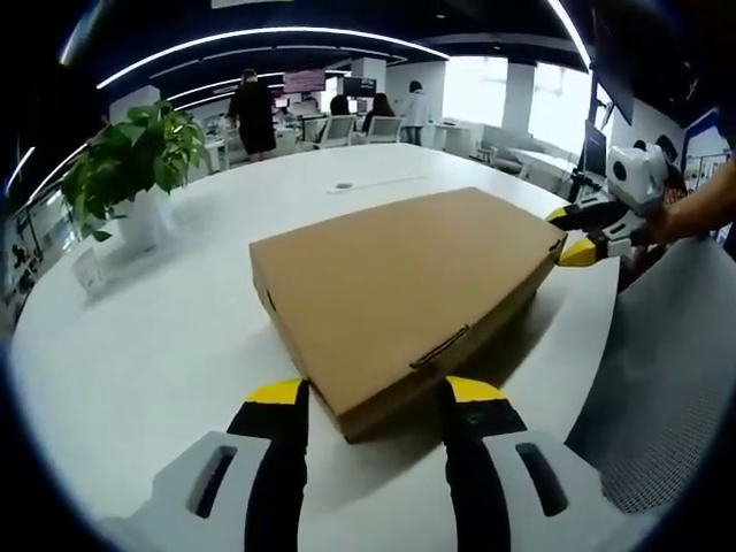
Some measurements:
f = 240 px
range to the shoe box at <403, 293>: 5.3 inches
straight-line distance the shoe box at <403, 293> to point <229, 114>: 121.1 inches
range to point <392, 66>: 200.5 inches
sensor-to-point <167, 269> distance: 11.7 inches
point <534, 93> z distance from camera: 117.8 inches
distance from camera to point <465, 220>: 8.3 inches
